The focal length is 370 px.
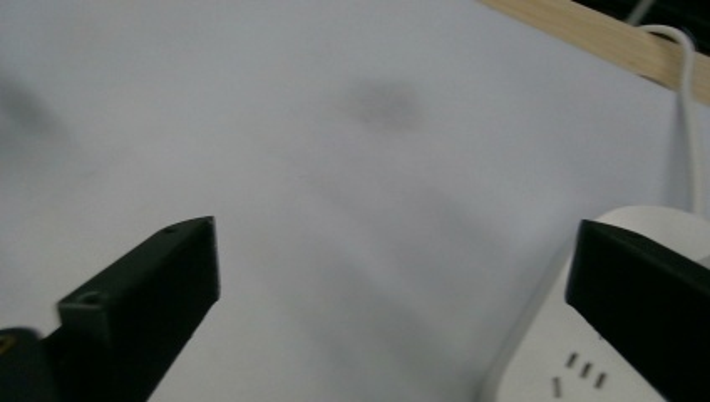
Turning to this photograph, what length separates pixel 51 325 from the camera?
0.660ft

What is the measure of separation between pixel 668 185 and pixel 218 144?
30.7 cm

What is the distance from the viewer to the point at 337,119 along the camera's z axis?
271 millimetres

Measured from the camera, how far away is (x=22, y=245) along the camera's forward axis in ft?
0.74

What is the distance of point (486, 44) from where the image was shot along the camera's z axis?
30.9 centimetres

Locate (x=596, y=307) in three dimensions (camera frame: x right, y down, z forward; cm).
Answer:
(5.6, 2.5, 8.3)

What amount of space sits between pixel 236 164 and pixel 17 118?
184mm

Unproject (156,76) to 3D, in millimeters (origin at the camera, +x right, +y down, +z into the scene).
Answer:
(-163, -103, 299)

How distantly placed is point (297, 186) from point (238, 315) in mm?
88

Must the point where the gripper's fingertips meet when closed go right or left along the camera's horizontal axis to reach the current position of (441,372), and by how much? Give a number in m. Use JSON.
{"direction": "right", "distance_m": 0.035}

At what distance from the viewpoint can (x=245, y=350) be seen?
0.631 feet

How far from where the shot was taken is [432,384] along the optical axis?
183mm

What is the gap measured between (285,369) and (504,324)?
4.69 inches

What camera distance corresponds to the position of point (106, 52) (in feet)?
1.03

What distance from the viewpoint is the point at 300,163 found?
0.25 metres

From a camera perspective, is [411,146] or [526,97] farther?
[526,97]

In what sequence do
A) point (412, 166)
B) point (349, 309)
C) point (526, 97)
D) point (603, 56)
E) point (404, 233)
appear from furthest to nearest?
point (603, 56)
point (526, 97)
point (412, 166)
point (404, 233)
point (349, 309)

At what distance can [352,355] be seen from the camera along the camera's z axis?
0.623ft

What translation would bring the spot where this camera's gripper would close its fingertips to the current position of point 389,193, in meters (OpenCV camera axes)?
(0.014, -0.011, 0.126)

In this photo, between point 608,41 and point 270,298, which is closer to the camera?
point 270,298

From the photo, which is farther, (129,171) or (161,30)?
(161,30)

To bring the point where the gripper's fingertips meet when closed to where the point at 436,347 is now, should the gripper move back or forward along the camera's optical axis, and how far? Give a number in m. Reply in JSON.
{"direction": "forward", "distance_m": 0.079}

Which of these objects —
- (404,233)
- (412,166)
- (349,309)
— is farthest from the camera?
(412,166)

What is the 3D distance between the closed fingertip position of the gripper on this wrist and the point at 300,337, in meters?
0.11

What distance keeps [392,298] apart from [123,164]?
20.7 cm

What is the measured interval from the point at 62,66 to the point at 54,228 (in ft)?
0.53

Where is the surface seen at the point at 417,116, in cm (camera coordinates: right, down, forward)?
(4.7, -6.3, 27.1)
